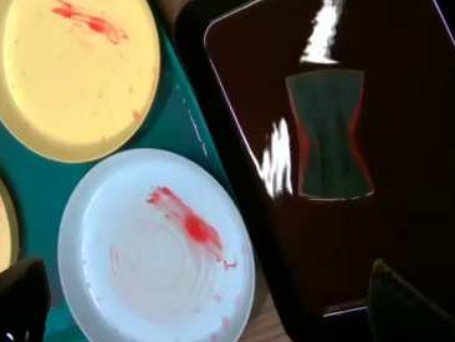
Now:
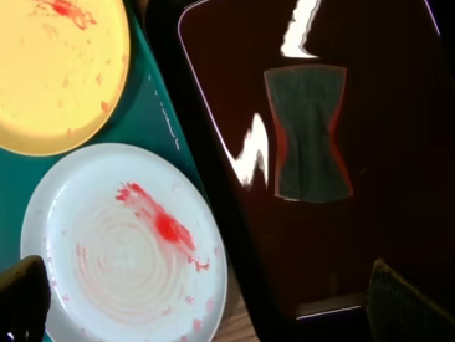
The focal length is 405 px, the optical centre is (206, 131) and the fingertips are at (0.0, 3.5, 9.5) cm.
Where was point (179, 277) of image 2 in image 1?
[208, 276]
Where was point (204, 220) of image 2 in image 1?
[231, 220]
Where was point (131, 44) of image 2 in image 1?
[161, 56]
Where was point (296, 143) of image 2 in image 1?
[318, 143]
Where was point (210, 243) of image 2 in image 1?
[238, 242]
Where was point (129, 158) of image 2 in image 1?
[160, 163]
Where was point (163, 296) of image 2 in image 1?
[193, 295]
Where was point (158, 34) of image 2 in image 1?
[186, 46]
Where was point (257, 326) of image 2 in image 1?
[285, 322]
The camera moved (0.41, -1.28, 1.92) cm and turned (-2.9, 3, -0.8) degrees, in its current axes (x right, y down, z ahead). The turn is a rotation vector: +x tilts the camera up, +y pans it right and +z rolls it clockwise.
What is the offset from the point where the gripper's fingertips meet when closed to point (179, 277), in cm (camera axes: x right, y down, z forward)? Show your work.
In image 1: (208, 276)
Lens distortion: small
Without the rotation = (208, 276) rotated by (2.9, -3, 0.8) degrees = (185, 253)
Disparity in y = 253 - 277 = -24 px
Pixels from centre = 253 - 131 = 122 px
Depth = (focal length * move down - pixels from centre * move ahead) / disparity = (405 * (-1.28) - 122 * 1.92) / (-24) = (-518.4 - 234.24) / (-24) = -752.64 / (-24) = 31.4 cm
Right of the camera = (x - centre x) * depth / focal length = (179 - 206) * 31.4 / 405 = -2.1 cm
Down from the camera = (y - centre y) * depth / focal length = (277 - 131) * 31.4 / 405 = 11.3 cm
Offset = (right, down, depth) - fingertips = (-2.1, 11.3, 31.4) - (0.0, 3.5, 9.5) = (-2.1, 7.8, 21.9) cm
Between the fingers? no
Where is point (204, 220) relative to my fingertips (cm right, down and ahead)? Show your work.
In image 1: (231, 220)
Lens distortion: small
Without the rotation = (231, 220) rotated by (2.9, -3, 0.8) degrees = (209, 199)
Disparity in y = 199 - 220 = -21 px
Pixels from centre = 199 - 131 = 68 px
Depth = (focal length * move down - pixels from centre * move ahead) / disparity = (405 * (-1.28) - 68 * 1.92) / (-21) = (-518.4 - 130.56) / (-21) = -648.96 / (-21) = 30.9 cm
Right of the camera = (x - centre x) * depth / focal length = (204 - 206) * 30.9 / 405 = -0.2 cm
Down from the camera = (y - centre y) * depth / focal length = (220 - 131) * 30.9 / 405 = 6.8 cm
Offset = (right, down, depth) - fingertips = (-0.2, 6.8, 30.9) - (0.0, 3.5, 9.5) = (-0.2, 3.3, 21.4) cm
Between the fingers? no
